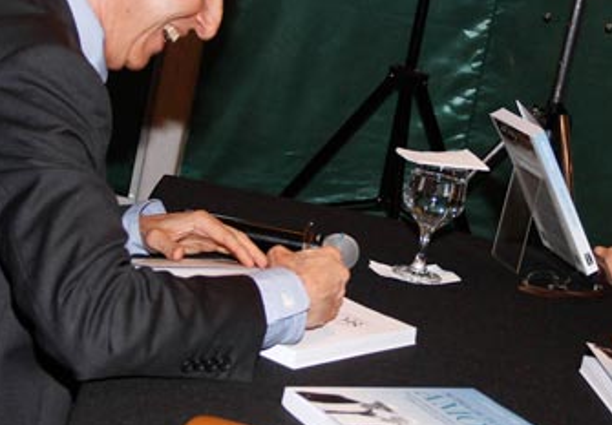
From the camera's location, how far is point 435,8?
466 cm

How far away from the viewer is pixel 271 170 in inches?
188

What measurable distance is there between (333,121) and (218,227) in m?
2.91

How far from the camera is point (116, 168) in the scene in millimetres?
4693

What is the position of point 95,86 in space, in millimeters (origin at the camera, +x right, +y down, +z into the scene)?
(-245, -148, 1447)

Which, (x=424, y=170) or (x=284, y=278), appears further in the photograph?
(x=424, y=170)

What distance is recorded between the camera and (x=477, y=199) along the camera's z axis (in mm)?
4782

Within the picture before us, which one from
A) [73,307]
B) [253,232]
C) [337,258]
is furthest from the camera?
[253,232]

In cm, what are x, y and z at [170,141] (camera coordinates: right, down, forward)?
(-51, -27, 464)

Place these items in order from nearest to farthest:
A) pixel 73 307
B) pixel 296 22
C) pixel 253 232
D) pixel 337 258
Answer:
pixel 73 307
pixel 337 258
pixel 253 232
pixel 296 22

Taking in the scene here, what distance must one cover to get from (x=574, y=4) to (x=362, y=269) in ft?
8.54

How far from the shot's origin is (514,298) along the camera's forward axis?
6.74ft

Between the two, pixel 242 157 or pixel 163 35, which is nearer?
pixel 163 35

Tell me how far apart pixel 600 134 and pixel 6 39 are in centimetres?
364

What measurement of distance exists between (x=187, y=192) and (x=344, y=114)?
2455mm

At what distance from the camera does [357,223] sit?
239 cm

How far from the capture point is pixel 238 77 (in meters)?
4.67

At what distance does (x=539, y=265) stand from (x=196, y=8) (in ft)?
2.90

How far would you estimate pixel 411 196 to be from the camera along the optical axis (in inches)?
77.8

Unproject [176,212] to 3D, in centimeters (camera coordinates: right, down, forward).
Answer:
(-21, 0, 205)

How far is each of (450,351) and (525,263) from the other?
61 centimetres

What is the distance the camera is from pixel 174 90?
15.2 ft

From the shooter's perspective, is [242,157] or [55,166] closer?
[55,166]
